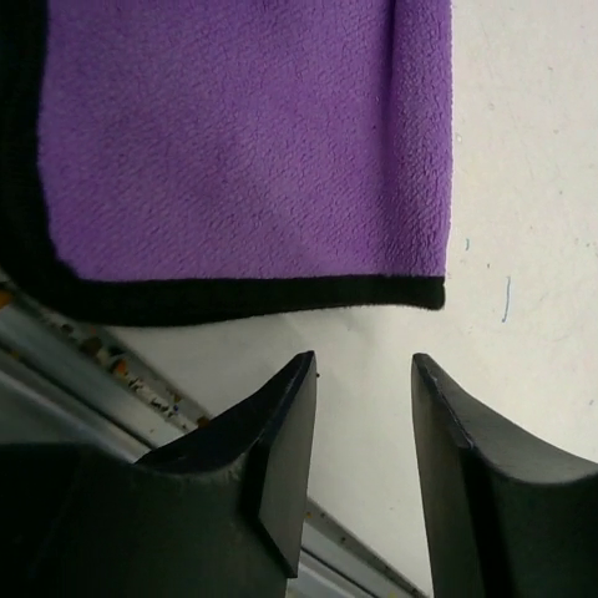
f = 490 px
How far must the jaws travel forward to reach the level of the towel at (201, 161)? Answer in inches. 1.3 in
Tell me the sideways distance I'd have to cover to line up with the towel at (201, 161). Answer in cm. left by 4.3 cm
